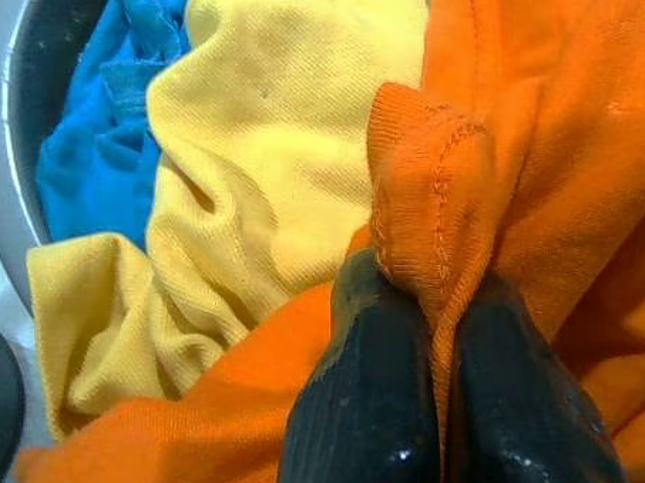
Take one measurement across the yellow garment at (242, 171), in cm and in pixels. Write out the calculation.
True size ≈ 6.6 cm
Endpoints: (148, 112), (349, 239)
Size in the image = √((349 − 148)² + (239 − 112)²) = 238 px
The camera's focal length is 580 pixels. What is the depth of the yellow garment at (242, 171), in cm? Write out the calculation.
Distance from the camera = focal length × true size / size in the image = 580 × 6.6 / 238 = 16.1 cm
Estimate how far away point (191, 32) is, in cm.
17.5
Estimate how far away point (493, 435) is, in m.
0.06
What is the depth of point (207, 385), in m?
0.11
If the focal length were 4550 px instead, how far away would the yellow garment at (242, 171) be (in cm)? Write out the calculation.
Distance from the camera = focal length × true size / size in the image = 4550 × 6.6 / 238 = 126.2 cm
